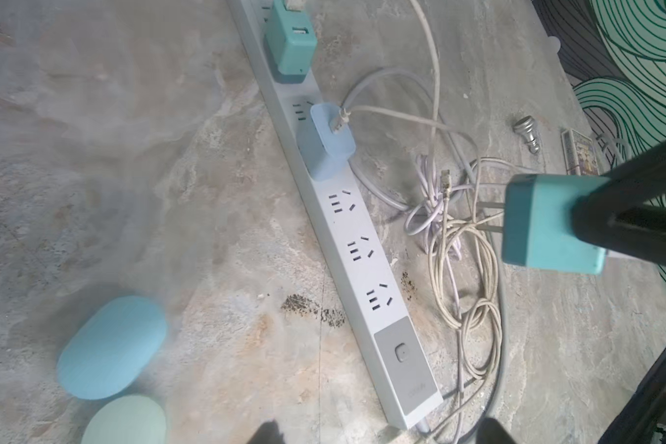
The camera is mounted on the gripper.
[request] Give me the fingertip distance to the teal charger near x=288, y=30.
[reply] 10 in
